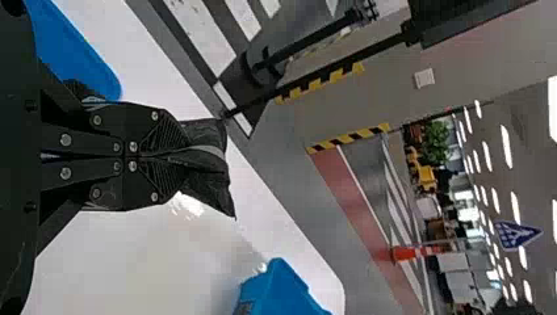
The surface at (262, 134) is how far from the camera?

The camera is 216.4 centimetres from the surface at (262, 134).

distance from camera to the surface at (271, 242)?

The surface at (271, 242) sits about 56.7 centimetres away.

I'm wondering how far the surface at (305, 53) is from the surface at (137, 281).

About 329.2 centimetres, straight-line.

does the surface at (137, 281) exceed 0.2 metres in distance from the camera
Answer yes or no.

Yes.

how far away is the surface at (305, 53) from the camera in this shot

Around 329.2 centimetres.

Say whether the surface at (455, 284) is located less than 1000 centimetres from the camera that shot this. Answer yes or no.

Yes.

